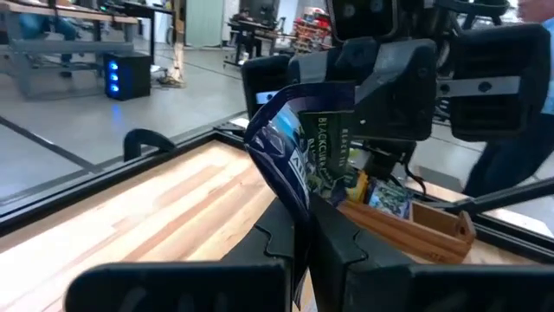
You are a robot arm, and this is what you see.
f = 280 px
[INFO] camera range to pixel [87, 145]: 2.24 metres
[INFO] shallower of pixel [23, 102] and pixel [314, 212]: pixel [314, 212]
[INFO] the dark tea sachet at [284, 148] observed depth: 0.09 metres
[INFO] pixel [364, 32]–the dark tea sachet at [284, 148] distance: 0.15 metres
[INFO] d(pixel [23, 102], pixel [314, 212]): 3.68 metres
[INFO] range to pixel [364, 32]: 0.20 metres
